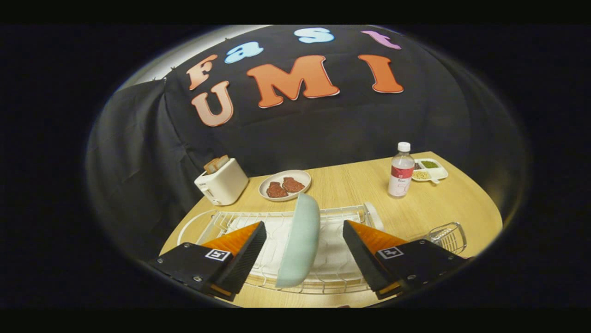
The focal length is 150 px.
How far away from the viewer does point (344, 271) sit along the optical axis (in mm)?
215

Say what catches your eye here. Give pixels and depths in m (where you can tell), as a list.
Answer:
- small divided tray (432, 169)
- wire basket (446, 236)
- wooden table (351, 184): 0.470 m
- toaster (221, 184): 0.493 m
- bottle (401, 171): 0.293 m
- white wire dish rack (341, 215)

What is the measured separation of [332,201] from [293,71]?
22.36 inches

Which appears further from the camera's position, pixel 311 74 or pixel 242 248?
pixel 311 74

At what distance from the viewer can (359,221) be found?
0.313 m

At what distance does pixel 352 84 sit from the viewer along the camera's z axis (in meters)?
0.462

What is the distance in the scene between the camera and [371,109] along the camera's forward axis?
0.501m

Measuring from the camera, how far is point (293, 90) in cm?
51.7

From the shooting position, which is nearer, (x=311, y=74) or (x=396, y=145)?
(x=311, y=74)

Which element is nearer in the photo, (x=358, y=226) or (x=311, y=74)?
(x=358, y=226)

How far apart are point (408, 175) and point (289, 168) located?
0.528 metres

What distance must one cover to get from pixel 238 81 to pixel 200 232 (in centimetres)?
72.5

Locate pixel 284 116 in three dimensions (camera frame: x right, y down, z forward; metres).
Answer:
(-0.061, -0.265, 0.586)

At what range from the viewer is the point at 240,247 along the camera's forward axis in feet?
0.304

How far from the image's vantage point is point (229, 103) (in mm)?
586

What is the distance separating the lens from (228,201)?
52.0 centimetres

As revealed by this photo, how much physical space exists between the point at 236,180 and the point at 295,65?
23.11 inches

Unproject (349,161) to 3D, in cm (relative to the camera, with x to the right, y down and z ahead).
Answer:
(22.1, -5.8, 63.8)
